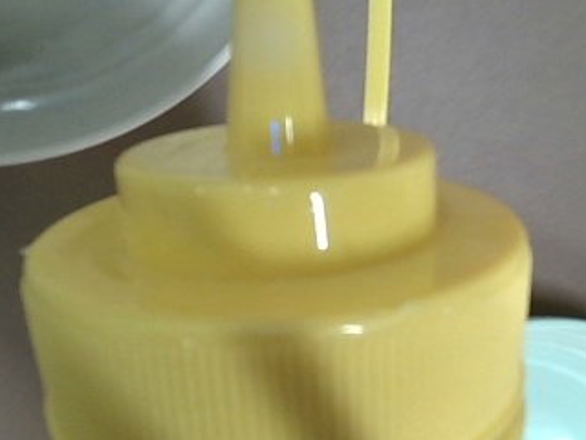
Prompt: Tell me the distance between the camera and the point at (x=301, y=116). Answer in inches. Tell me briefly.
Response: Its depth is about 7.5 inches.

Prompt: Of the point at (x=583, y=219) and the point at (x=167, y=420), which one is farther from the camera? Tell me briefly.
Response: The point at (x=583, y=219).

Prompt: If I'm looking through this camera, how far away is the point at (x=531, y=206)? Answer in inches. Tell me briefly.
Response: Somewhere near 9.9 inches.

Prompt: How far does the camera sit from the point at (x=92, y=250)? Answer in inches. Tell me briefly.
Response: 3.0 inches.

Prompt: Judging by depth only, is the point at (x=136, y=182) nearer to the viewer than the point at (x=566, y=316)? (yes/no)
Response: yes

